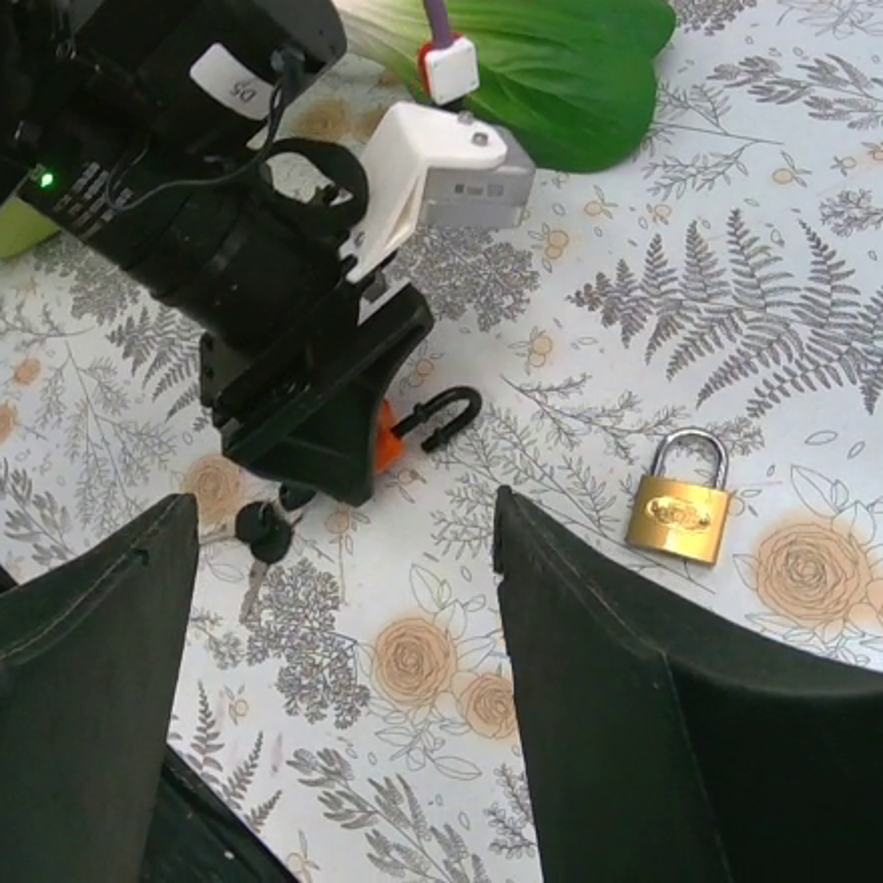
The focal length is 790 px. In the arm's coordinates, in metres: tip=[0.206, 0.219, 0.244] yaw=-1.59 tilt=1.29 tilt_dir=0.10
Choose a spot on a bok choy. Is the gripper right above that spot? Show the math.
Bok choy: pixel (566, 41)
Spot straight below the gripper: (545, 642)
Offset right in the picture ≈ 0.046 m
Offset up in the picture ≈ 0.273 m
Picture right, in the arm's axes = (cos(yaw), sin(yaw)) = (cos(-1.59), sin(-1.59)) = (-0.019, -1.000)
Picture up, in the arm's axes = (-sin(yaw), cos(yaw)) = (1.000, -0.019)
Move = offset right × picture right + offset up × picture up = 0.046 × (-0.019, -1.000) + 0.273 × (1.000, -0.019) = (0.272, -0.051) m
Goal = tip + move = (0.206, 0.219) + (0.272, -0.051) = (0.478, 0.168) m
Length of the move = √(0.272² + (-0.051)²) = 0.277 m
Lined up (within 0.02 m)? 0.277 ≥ 0.02, so no
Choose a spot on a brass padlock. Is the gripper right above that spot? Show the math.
Brass padlock: pixel (679, 516)
Spot straight below the gripper: (545, 642)
Offset right in the picture ≈ 0.062 m
Offset up in the picture ≈ 0.047 m
Picture right, in the arm's axes = (cos(yaw), sin(yaw)) = (cos(-1.59), sin(-1.59)) = (-0.019, -1.000)
Picture up, in the arm's axes = (-sin(yaw), cos(yaw)) = (1.000, -0.019)
Move = offset right × picture right + offset up × picture up = 0.062 × (-0.019, -1.000) + 0.047 × (1.000, -0.019) = (0.046, -0.063) m
Goal = tip + move = (0.206, 0.219) + (0.046, -0.063) = (0.252, 0.156) m
Length of the move = √(0.046² + (-0.063)²) = 0.078 m
Lined up (within 0.02 m)? 0.078 ≥ 0.02, so no
